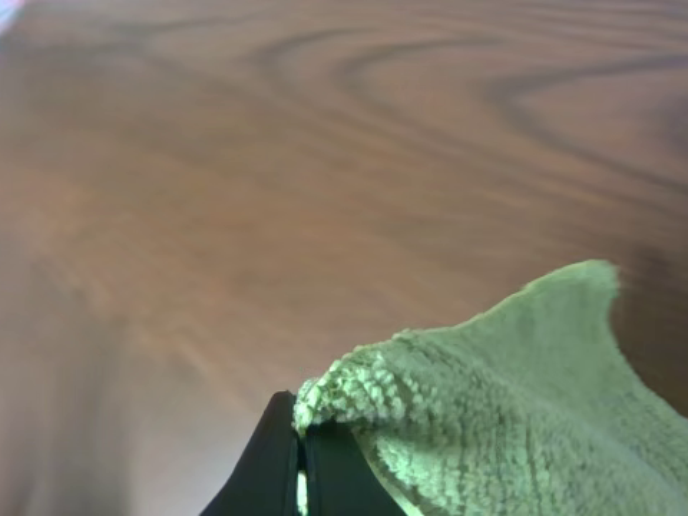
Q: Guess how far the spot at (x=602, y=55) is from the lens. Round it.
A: 29 centimeters
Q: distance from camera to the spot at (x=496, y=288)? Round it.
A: 26 centimeters
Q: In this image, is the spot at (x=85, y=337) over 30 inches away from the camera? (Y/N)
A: N
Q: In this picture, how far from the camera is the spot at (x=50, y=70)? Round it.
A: 55 centimeters
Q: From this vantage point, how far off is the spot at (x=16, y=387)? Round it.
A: 38 centimeters
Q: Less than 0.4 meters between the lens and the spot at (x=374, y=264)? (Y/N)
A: Y
